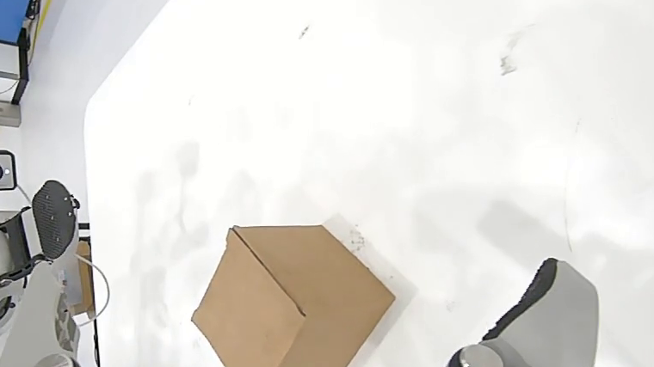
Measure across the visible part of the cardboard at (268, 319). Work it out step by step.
Physical size ≈ 10.8 cm
Endpoints: (224, 364), (342, 245)
Size in pixels = √((342 − 224)² + (364 − 245)²) = 168 px
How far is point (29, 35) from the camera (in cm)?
353.9
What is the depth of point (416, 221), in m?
0.25
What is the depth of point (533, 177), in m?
0.19
